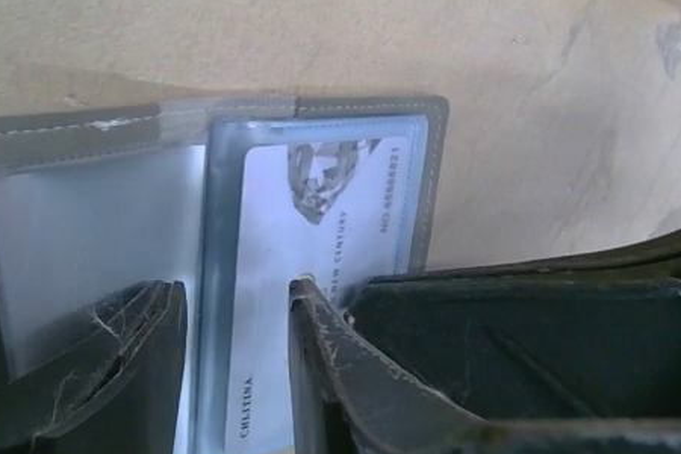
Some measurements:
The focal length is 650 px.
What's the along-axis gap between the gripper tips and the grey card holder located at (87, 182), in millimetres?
12
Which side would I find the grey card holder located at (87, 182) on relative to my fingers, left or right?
left
